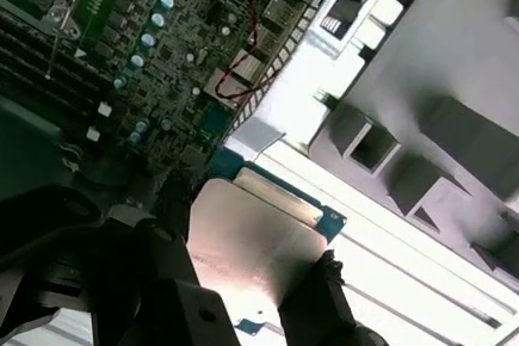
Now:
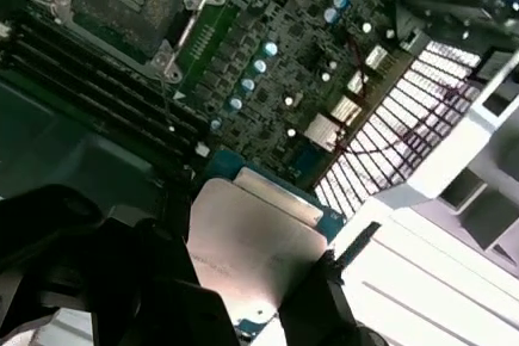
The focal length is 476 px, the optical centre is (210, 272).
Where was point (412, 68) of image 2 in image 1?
[305, 16]
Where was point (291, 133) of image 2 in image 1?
[196, 91]
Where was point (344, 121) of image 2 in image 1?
[247, 77]
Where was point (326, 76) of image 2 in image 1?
[226, 30]
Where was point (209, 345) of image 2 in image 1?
on the gripper
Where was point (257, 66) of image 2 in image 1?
[154, 20]
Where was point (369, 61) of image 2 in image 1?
[267, 13]
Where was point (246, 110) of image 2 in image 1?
[150, 68]
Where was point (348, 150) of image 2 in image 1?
[246, 105]
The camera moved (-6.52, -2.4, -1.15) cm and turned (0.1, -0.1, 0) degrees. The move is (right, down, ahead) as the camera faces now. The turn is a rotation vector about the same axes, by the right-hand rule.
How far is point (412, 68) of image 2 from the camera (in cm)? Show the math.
In image 1: (305, 16)
Lens distortion: small
With the camera's turn undone = (305, 16) rotated by (-0.1, 0.1, 0) degrees = (306, 17)
Shift in x = 306 − 412 = -106 px
Pixels from centre = 306 − 210 = 96 px
Depth = (focal length × move right − pixels from centre × move ahead) ÷ shift = (476 × (-6.52) − 96 × (-1.15)) ÷ (-106) = (-3103.52 − (-110.4)) ÷ (-106) = -2993.12 ÷ (-106) = 28.2 cm
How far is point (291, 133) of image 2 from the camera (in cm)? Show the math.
In image 1: (196, 91)
Lens distortion: small
With the camera's turn undone = (196, 91) rotated by (-0.1, 0.1, 0) degrees = (197, 92)
Shift in x = 197 − 291 = -94 px
Pixels from centre = 197 − 210 = -13 px
Depth = (focal length × move right − pixels from centre × move ahead) ÷ shift = (476 × (-6.52) − (-13) × (-1.15)) ÷ (-94) = (-3103.52 − 14.95) ÷ (-94) = -3118.47 ÷ (-94) = 33.2 cm
